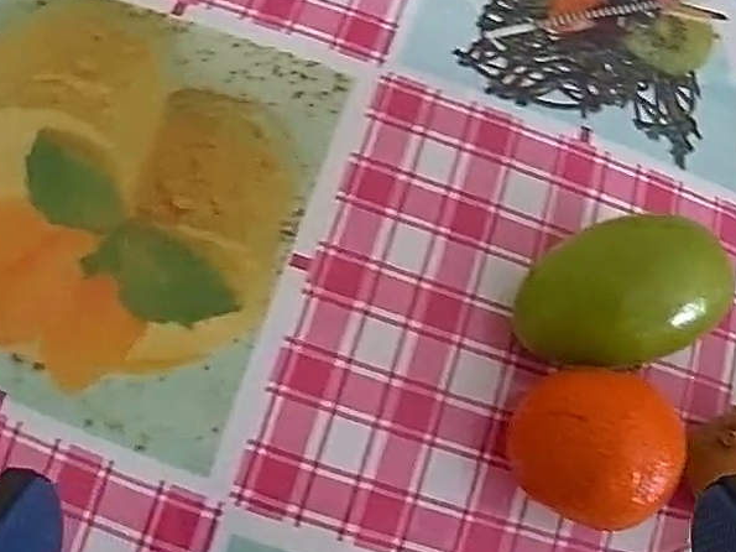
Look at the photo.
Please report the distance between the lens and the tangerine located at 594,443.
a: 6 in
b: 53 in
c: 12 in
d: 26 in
a: 6 in
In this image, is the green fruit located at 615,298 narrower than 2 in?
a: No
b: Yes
b: Yes
